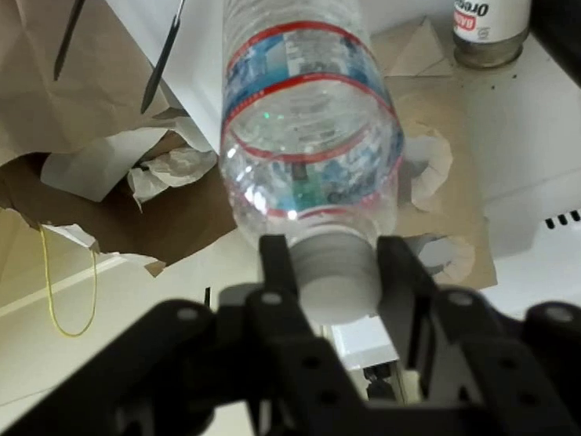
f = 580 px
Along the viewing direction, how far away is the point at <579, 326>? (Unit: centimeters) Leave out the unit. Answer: 12.2
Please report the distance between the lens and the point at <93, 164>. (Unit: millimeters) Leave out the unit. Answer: 711
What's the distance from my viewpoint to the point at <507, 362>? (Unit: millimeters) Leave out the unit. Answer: 102
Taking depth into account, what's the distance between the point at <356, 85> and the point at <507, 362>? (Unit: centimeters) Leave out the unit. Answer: 11.2
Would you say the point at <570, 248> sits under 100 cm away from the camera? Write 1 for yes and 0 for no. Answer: 1
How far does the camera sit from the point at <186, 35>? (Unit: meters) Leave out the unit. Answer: 0.393
